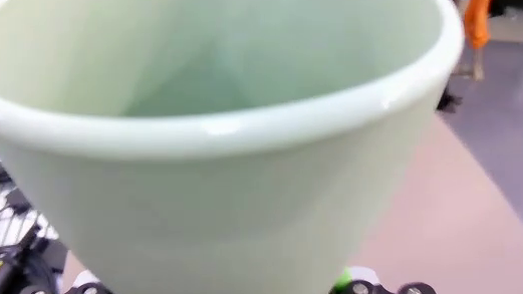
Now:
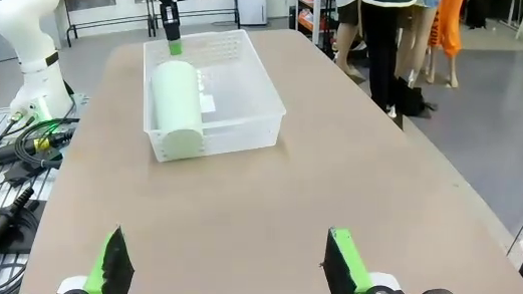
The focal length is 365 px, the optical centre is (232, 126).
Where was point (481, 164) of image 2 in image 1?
[508, 165]
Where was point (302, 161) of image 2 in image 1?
[386, 218]
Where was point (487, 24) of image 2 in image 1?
[507, 13]
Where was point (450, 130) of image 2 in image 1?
[476, 127]
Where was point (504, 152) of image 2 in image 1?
out of view
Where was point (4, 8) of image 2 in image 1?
out of view
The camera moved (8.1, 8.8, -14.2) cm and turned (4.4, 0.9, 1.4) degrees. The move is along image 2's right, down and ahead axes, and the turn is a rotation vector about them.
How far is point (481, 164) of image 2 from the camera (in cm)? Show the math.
Match in image 1: (508, 165)
Lens distortion: too large to triangulate
Depth by eye ≈ 179.5 cm
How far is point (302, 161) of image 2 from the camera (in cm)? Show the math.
Match in image 1: (386, 218)
Lens distortion: too large to triangulate
Depth by eye ≈ 55.1 cm
